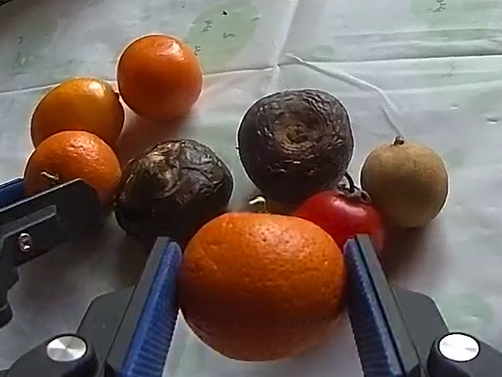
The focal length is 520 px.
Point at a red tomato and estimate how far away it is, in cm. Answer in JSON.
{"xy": [343, 210], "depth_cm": 13.9}
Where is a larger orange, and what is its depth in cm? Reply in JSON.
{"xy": [259, 278], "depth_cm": 10.2}
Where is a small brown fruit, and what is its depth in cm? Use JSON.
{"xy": [404, 175], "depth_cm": 14.3}
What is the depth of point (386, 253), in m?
0.149
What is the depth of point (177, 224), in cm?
16.6
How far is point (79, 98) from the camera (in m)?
0.207
